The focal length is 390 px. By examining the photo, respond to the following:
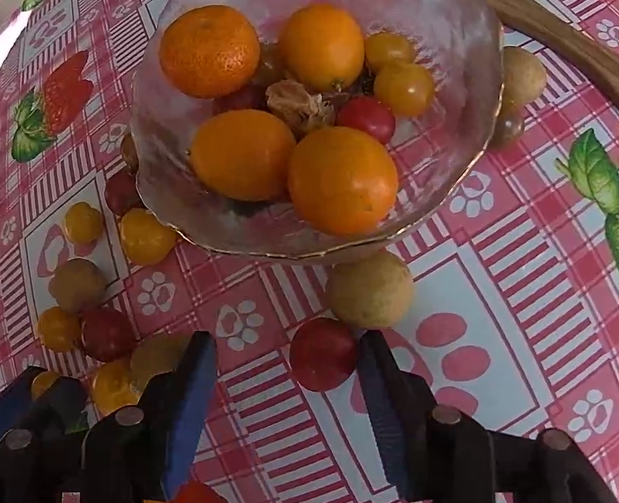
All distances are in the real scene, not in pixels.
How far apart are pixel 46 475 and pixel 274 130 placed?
0.117 m

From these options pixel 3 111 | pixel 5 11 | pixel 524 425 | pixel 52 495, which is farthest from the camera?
pixel 5 11

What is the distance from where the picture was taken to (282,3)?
0.134m

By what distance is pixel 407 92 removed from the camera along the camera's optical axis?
12.6cm

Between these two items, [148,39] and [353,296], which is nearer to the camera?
[353,296]

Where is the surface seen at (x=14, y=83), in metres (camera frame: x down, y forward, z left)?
(-0.144, 0.238, 0.251)

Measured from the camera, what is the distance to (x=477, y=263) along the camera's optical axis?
0.410ft

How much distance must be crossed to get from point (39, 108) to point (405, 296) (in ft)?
0.878

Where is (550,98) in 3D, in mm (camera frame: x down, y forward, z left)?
(-63, 130, -102)

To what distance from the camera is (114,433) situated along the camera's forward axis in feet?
0.226

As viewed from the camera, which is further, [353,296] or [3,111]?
[3,111]

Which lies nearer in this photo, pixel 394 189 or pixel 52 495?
pixel 52 495

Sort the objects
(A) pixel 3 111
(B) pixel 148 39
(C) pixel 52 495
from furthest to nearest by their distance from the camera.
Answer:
1. (A) pixel 3 111
2. (B) pixel 148 39
3. (C) pixel 52 495

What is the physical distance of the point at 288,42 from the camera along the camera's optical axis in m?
0.129

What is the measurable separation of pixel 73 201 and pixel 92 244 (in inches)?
1.29

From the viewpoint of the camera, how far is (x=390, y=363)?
0.099 m

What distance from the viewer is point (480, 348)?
11.8 cm

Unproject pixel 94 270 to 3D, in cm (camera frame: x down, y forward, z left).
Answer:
(0.9, 14.9, 9.2)

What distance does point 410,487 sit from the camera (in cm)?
6.5

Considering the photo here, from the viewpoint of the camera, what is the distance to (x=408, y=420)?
78 mm

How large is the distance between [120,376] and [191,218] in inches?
2.72

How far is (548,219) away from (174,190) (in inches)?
5.18

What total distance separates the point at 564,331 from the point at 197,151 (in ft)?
0.463
